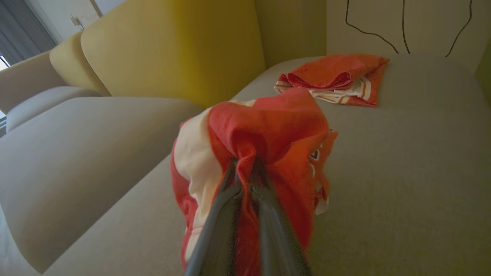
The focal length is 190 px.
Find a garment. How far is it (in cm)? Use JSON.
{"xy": [340, 78], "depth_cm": 32.4}
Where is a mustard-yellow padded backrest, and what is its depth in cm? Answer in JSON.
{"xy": [169, 48], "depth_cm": 61.2}
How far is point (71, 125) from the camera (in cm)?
70.6
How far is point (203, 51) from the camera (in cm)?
57.2
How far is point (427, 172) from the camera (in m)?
0.20
